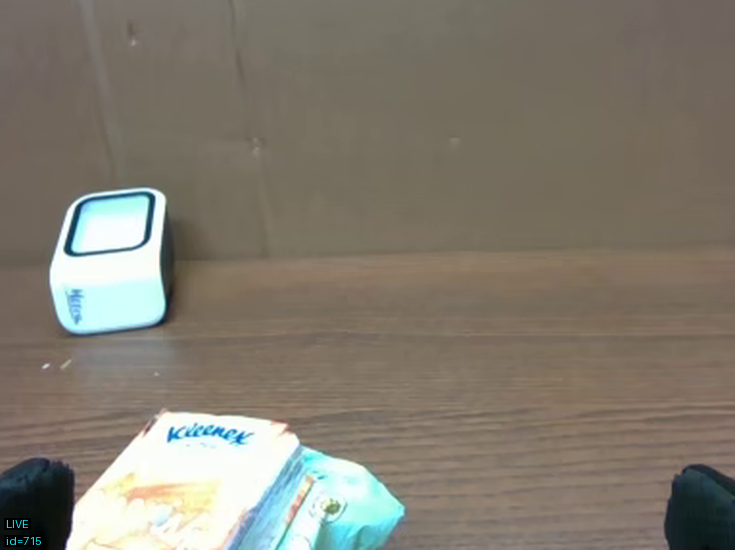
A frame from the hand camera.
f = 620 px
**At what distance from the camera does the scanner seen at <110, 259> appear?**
~50.9 centimeters

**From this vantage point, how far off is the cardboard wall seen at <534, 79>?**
~55.2 centimeters

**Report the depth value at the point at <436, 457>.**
~36.6 centimeters

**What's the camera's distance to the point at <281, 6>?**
~54.6 centimeters

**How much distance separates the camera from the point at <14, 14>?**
~57.0 centimeters

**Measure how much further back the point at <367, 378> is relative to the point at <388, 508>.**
~23.7 centimeters

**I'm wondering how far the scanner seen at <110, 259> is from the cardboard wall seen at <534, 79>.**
~39.7 centimeters

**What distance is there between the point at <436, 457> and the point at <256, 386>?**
~14.5 centimeters

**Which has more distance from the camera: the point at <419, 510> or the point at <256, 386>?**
the point at <256, 386>

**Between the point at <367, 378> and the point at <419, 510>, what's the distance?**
~12.6 centimeters

